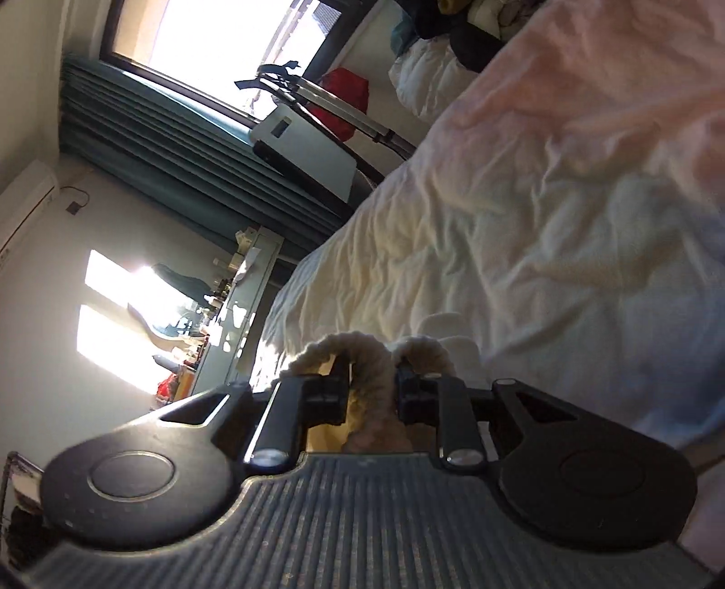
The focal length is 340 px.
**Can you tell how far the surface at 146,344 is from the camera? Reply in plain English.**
That's 151.8 cm.

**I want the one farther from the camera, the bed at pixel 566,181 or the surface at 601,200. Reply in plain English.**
The bed at pixel 566,181 is the farther one.

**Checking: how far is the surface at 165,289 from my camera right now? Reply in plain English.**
Looks like 170.1 cm.

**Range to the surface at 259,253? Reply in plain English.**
Maybe 169.2 cm.

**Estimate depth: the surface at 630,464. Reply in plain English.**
Looks like 4.3 cm.

